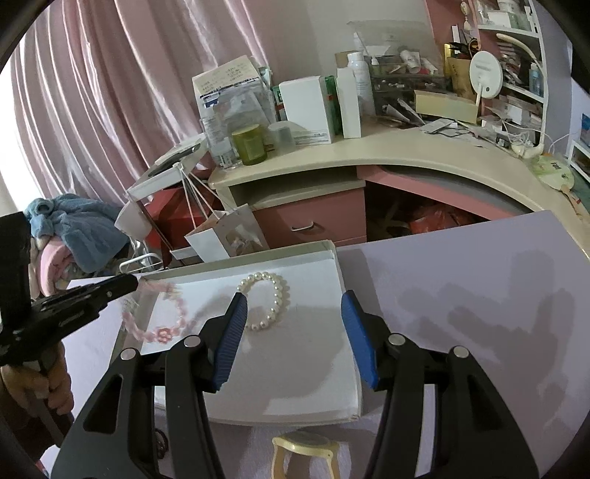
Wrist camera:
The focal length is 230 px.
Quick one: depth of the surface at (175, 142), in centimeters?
80.6 centimeters
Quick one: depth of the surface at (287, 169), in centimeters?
52.3 centimeters
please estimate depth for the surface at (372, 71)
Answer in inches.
22.2 inches
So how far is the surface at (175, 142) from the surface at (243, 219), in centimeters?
56.3 centimeters
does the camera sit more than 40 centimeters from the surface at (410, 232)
Yes
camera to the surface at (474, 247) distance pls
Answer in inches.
8.7 inches
